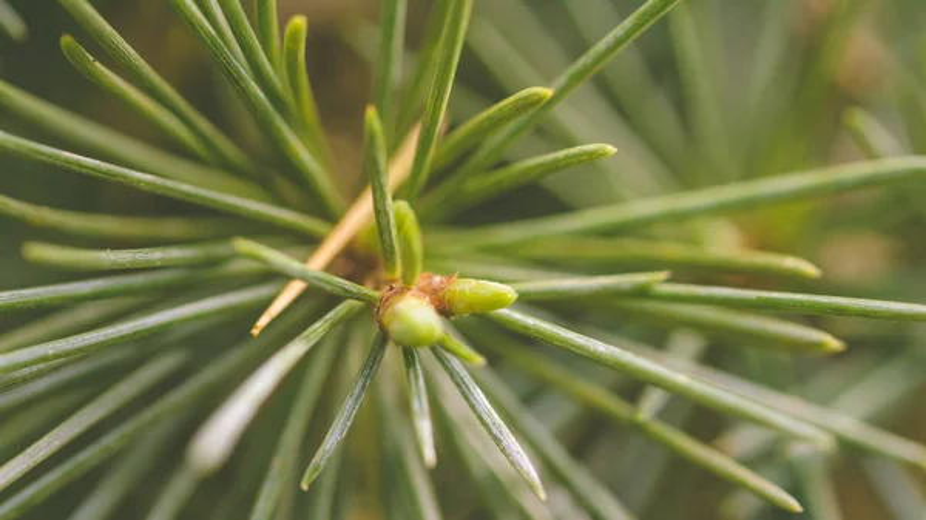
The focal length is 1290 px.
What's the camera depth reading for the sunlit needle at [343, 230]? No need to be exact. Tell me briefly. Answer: It's roughly 3 inches from the lens.
